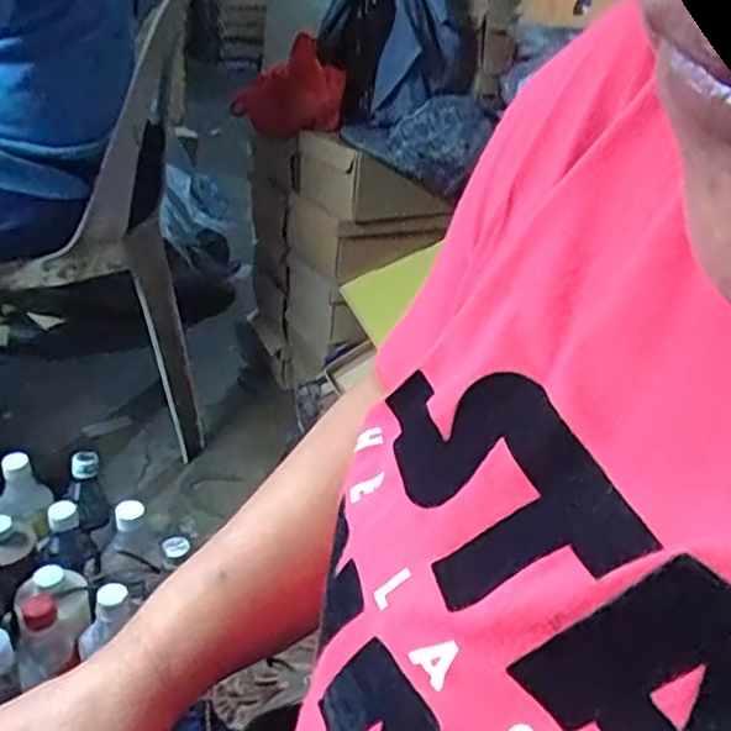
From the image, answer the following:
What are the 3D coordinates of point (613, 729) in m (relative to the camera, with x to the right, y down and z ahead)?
(0.052, 0.076, 0.152)

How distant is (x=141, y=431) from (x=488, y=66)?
884 millimetres

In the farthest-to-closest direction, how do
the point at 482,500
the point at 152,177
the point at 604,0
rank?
1. the point at 152,177
2. the point at 604,0
3. the point at 482,500

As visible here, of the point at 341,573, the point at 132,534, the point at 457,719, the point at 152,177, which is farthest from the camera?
the point at 152,177

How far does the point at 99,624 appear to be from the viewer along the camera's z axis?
28.92 inches

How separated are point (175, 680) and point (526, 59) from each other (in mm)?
1183

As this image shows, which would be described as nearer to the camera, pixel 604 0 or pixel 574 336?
pixel 574 336

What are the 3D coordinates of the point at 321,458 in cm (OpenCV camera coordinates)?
(-2.3, 4.8, 37.7)

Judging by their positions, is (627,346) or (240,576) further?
(240,576)

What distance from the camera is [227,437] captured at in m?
1.29

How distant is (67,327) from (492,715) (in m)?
1.46

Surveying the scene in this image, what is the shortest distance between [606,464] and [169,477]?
1.07 m

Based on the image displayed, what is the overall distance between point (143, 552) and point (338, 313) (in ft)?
1.61

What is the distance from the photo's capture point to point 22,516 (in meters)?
0.92

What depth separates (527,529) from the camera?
0.612 feet

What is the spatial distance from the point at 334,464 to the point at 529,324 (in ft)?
0.58

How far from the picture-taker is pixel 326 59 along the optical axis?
45.03 inches

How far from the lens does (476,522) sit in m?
0.19

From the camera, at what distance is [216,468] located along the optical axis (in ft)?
4.05

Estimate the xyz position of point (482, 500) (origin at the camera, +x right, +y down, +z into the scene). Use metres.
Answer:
(0.032, 0.037, 0.197)

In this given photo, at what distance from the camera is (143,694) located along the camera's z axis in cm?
30.4

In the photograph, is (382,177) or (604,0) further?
(382,177)

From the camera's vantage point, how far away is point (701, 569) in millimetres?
140
